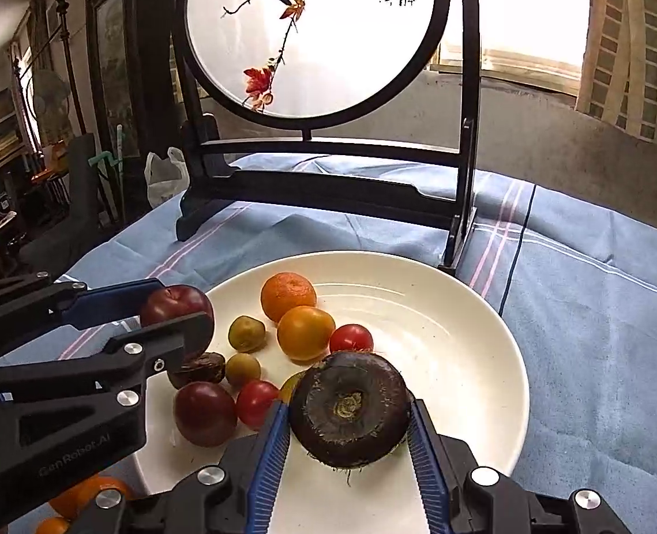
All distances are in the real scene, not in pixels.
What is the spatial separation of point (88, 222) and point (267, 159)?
1562mm

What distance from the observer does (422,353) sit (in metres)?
0.240

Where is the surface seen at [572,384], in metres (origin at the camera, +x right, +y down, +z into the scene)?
(0.178, 0.080, 0.204)

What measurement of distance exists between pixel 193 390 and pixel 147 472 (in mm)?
57

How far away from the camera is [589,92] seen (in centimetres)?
55.7

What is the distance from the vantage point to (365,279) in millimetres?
297

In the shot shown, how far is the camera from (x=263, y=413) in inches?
7.62

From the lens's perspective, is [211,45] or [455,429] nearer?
[455,429]

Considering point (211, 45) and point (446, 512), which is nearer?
point (446, 512)

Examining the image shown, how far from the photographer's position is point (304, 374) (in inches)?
4.86

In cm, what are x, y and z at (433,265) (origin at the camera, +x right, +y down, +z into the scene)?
(10.2, -0.3, 33.6)

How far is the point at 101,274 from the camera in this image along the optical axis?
1.283ft

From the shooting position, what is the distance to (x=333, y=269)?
1.007 feet

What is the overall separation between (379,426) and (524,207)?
40.5cm

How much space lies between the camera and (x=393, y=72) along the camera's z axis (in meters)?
0.291

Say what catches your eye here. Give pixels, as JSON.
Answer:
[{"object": "water chestnut", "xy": [348, 415]}]

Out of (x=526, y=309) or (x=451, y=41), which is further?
(x=451, y=41)

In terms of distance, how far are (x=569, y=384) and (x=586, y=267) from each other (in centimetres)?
17.5
